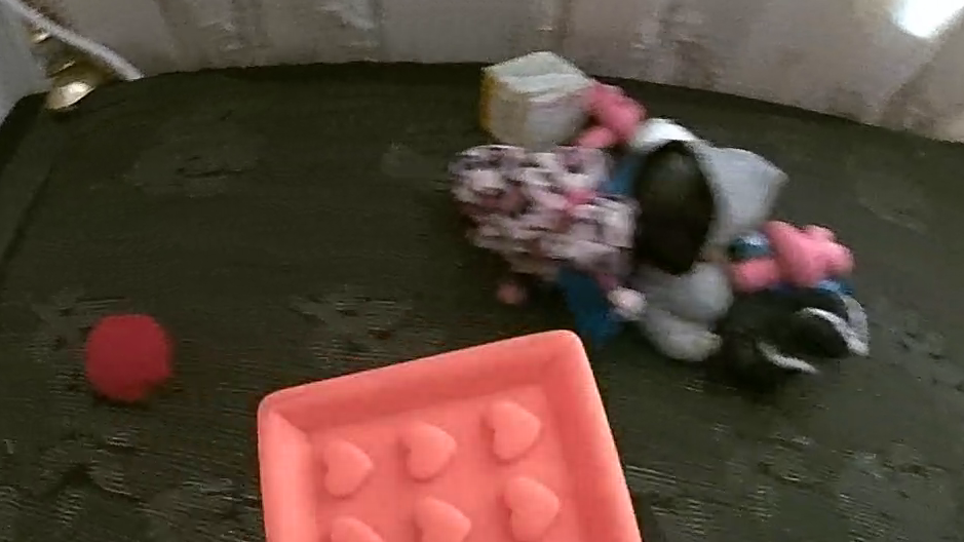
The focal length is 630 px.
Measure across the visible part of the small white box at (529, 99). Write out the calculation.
Physical size ≈ 6.4 cm
Endpoints: (480, 97), (584, 103)
Apparent size = √((584 − 480)² + (103 − 97)²) = 104 px
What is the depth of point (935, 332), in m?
0.333
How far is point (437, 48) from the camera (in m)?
0.410
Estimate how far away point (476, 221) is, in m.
0.327
